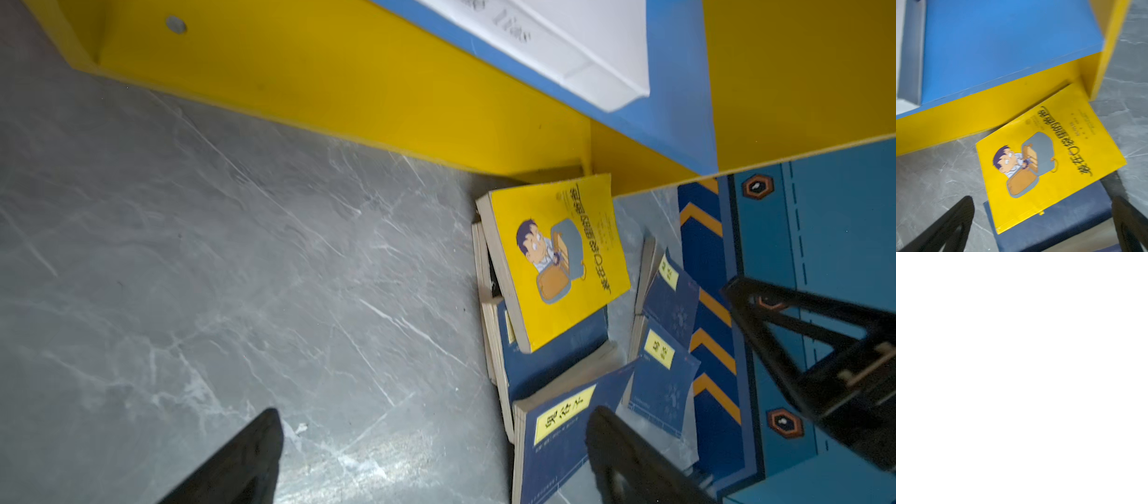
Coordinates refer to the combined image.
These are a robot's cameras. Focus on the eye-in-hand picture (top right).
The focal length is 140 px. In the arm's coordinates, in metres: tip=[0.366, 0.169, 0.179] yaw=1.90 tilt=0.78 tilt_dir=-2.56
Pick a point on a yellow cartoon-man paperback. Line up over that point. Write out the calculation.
Yellow cartoon-man paperback: pixel (1048, 156)
Where the gripper would land: (1060, 182)
Offset right in the picture ≈ -0.018 m
Offset up in the picture ≈ 0.035 m
Picture right, in the arm's axes = (cos(yaw), sin(yaw)) = (cos(1.90), sin(1.90)) = (-0.323, 0.946)
Picture up, in the arm's axes = (-sin(yaw), cos(yaw)) = (-0.946, -0.323)
Move = offset right × picture right + offset up × picture up = -0.018 × (-0.323, 0.946) + 0.035 × (-0.946, -0.323) = (-0.027, -0.028) m
Goal = tip + move = (0.366, 0.169) + (-0.027, -0.028) = (0.339, 0.141) m
Length of the move = √((-0.027)² + (-0.028)²) = 0.039 m
Lined up before the move (within 0.02 m)? 0.039 ≥ 0.02, so no
